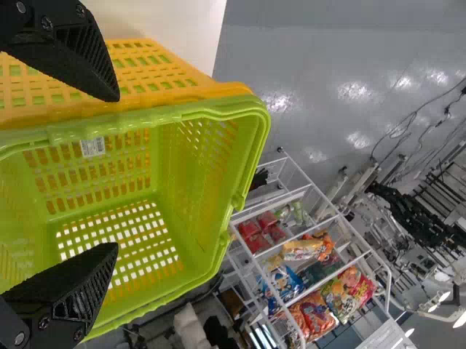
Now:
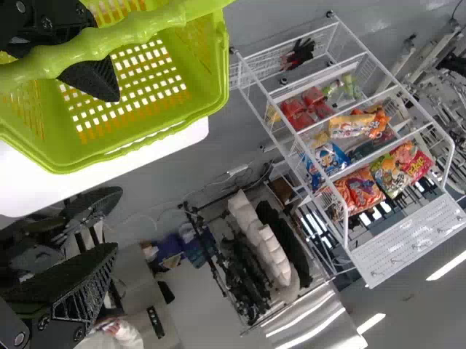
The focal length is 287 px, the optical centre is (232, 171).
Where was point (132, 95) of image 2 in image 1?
[130, 266]
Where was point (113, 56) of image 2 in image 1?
[116, 226]
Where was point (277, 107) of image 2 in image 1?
[235, 229]
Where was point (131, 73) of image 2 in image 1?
[130, 243]
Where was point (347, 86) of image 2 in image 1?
[296, 211]
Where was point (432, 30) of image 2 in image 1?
[358, 164]
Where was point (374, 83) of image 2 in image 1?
[317, 204]
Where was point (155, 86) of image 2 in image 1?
[152, 257]
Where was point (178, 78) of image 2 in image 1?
[173, 249]
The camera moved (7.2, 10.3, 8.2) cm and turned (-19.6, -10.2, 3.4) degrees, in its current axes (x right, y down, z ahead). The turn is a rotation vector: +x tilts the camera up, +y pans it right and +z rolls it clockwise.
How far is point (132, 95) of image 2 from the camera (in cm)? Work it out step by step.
Match in image 1: (130, 266)
Lens distortion: small
Without the rotation = (130, 266) rotated by (19.6, 10.2, -3.4) degrees = (191, 166)
Shift in y = 166 − 95 = 71 px
Pixels from centre = 166 − 171 = -5 px
Depth = (focal length × move down − pixels from centre × move ahead) / shift = (287 × 10.3 − (-5) × 8.2) / 71 = (2956.1 − (-41)) / 71 = 2997.1 / 71 = 42.2 cm
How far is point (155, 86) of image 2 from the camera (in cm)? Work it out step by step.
Match in image 1: (152, 257)
Lens distortion: small
Without the rotation = (152, 257) rotated by (19.6, 10.2, -3.4) degrees = (210, 158)
Shift in y = 158 − 86 = 72 px
Pixels from centre = 158 − 171 = -13 px
Depth = (focal length × move down − pixels from centre × move ahead) / shift = (287 × 10.3 − (-13) × 8.2) / 72 = (2956.1 − (-106.6)) / 72 = 3062.7 / 72 = 42.5 cm
